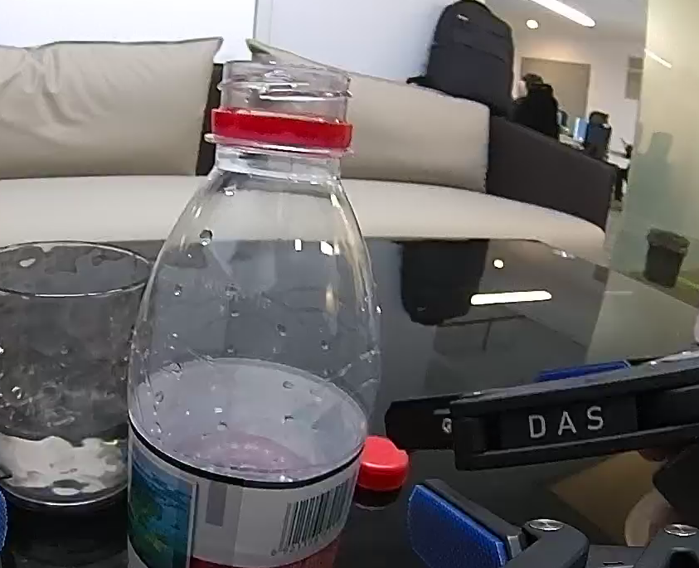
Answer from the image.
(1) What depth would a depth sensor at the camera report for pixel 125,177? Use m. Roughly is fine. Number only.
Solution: 1.4
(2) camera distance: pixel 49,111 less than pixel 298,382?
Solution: no
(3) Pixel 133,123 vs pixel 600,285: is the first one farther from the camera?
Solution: yes
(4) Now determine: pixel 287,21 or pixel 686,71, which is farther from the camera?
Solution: pixel 686,71
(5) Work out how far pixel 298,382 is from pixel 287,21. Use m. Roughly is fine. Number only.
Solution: 2.0
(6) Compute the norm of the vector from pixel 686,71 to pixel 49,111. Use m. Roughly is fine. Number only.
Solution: 2.9
